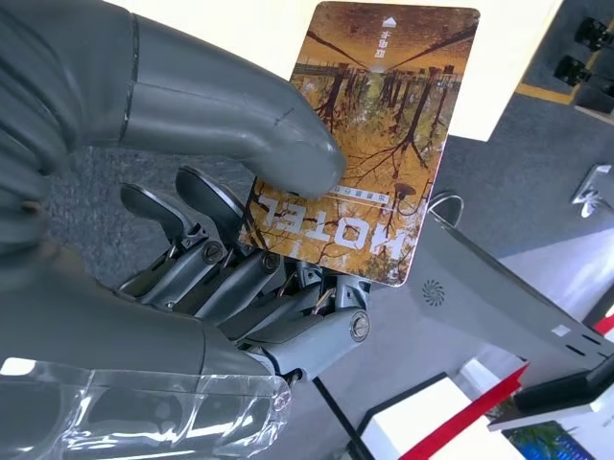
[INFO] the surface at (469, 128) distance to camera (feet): 1.7
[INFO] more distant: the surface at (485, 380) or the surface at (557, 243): surface at (485, 380)
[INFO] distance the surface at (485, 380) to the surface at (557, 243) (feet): 5.0
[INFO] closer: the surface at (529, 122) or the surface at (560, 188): surface at (529, 122)
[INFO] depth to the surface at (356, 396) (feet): 9.7
